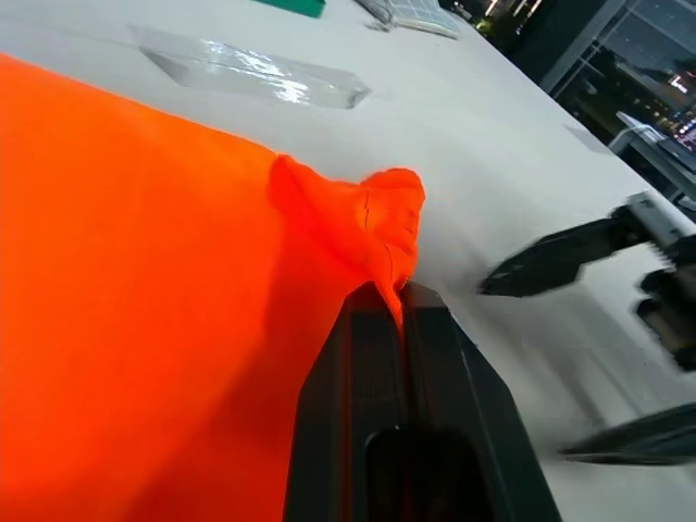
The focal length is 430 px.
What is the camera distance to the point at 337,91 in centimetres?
28.8

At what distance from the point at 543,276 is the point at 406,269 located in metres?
0.123

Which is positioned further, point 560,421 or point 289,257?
point 560,421

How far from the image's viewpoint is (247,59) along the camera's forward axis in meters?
0.256

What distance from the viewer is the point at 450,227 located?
23.1cm

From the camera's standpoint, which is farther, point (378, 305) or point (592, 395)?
point (592, 395)

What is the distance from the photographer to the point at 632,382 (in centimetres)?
21.3

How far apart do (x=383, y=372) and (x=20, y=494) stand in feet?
0.265

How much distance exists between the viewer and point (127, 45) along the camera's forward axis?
0.669ft

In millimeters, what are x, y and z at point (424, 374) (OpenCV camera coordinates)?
(11, 16, 63)

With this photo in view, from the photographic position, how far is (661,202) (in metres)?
0.190

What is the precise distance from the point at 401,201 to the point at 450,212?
0.447ft

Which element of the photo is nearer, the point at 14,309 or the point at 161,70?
the point at 14,309

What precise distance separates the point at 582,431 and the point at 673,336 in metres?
0.055

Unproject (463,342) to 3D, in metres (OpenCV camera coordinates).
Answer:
(0.018, 0.012, 0.069)

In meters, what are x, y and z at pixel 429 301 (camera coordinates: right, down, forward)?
(0.014, 0.007, 0.077)

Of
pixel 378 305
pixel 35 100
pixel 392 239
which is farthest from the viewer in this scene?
pixel 35 100

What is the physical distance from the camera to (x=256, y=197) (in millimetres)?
143

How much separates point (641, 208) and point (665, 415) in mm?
94

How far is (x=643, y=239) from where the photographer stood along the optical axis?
18.7 centimetres

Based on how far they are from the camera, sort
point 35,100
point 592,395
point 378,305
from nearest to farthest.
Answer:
point 378,305
point 35,100
point 592,395

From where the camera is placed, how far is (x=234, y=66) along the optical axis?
24.1 cm

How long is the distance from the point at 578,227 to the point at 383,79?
0.729 feet
